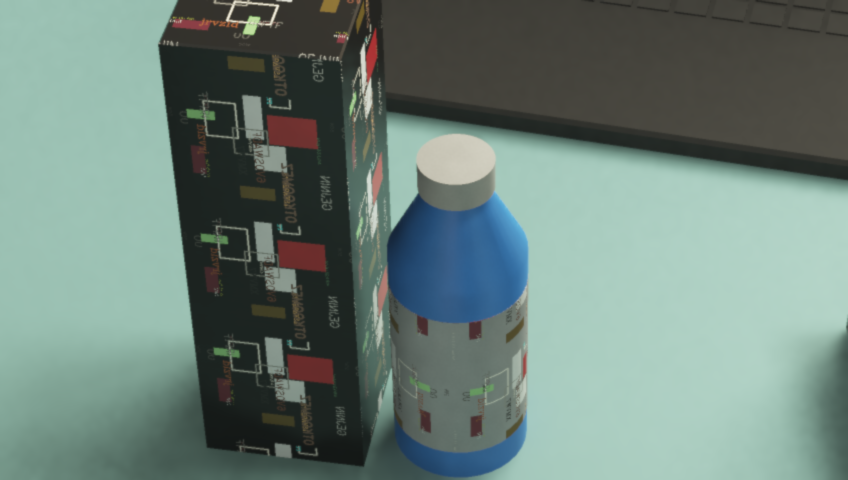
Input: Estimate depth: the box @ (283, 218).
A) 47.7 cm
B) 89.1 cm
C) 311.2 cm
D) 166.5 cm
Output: B
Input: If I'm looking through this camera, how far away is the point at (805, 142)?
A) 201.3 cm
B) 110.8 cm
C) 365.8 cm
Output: B
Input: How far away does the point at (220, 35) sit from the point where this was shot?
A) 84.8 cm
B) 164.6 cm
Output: A
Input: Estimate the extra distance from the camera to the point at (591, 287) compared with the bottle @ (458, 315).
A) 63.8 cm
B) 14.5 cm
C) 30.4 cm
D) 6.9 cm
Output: B
